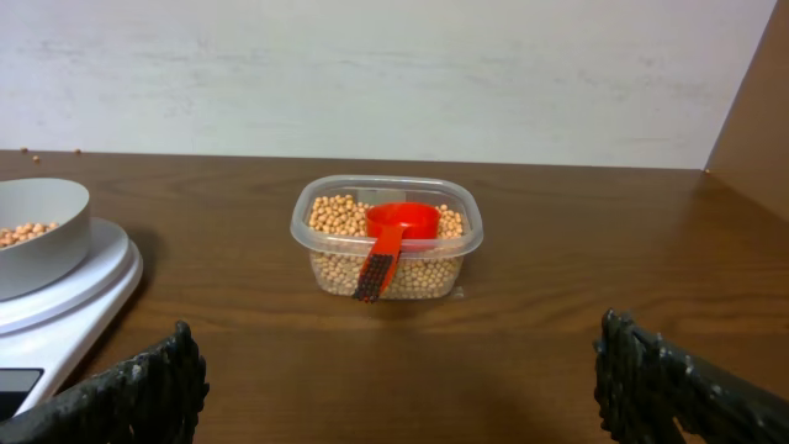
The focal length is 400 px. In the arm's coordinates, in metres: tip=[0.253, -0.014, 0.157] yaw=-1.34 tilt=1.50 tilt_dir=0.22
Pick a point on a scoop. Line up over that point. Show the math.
Scoop: pixel (398, 231)
Going straight down, the gripper lands: below the image
Error right in the image ≈ 0.009 m
Error up in the image ≈ 0.203 m
Image right, in the arm's axes = (cos(yaw), sin(yaw)) = (cos(-1.34), sin(-1.34)) = (0.229, -0.973)
Image up, in the arm's axes = (-sin(yaw), cos(yaw)) = (0.973, 0.229)
Move = error right * image right + error up * image up = 0.009 * (0.229, -0.973) + 0.203 * (0.973, 0.229) = (0.200, 0.038) m
Target = tip + move = (0.253, -0.014) + (0.200, 0.038) = (0.453, 0.024) m
Length of the move = sqrt(0.200^2 + 0.038^2) = 0.204 m
Lined up before the move (within 0.02 m)? 0.204 >= 0.02, so no
